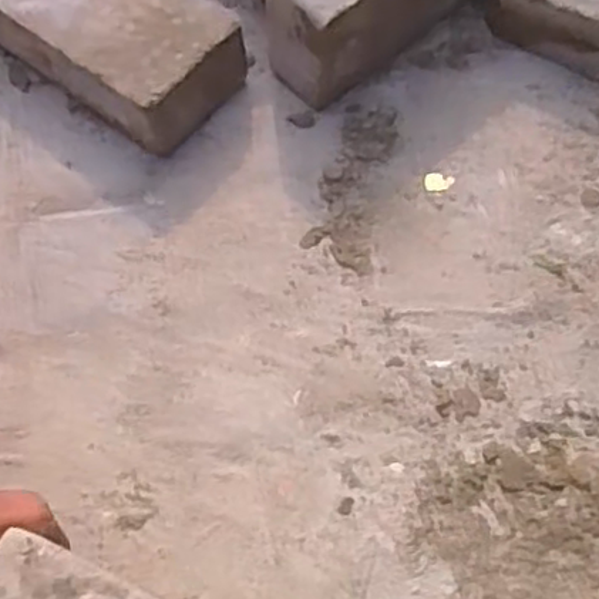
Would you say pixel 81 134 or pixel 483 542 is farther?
pixel 81 134

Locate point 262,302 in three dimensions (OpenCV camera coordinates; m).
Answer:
(-0.026, 0.003, 0.646)

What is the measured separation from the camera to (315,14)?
0.632 meters

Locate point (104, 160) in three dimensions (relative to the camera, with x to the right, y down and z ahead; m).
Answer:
(-0.146, -0.104, 0.702)

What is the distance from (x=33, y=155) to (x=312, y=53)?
226 mm

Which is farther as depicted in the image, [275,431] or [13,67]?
[13,67]

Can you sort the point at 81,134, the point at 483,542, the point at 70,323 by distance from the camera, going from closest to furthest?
1. the point at 483,542
2. the point at 70,323
3. the point at 81,134

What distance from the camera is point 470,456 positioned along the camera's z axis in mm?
589

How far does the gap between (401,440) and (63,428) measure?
224 mm

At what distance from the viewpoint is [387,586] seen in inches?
21.78

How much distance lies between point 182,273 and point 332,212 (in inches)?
4.73

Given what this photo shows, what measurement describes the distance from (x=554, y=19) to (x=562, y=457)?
331mm

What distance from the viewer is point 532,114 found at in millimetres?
711

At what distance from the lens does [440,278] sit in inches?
25.77

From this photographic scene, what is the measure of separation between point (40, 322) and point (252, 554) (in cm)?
22.1

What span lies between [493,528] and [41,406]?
0.308m

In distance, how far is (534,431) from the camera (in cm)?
59.4

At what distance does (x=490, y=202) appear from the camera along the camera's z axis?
681 mm

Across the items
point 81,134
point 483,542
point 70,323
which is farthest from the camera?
point 81,134

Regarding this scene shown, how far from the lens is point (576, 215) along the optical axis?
2.201 feet

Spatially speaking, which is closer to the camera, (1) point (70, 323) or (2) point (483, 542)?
(2) point (483, 542)

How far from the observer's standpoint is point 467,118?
28.07 inches

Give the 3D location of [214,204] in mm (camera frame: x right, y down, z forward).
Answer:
(-63, -70, 685)
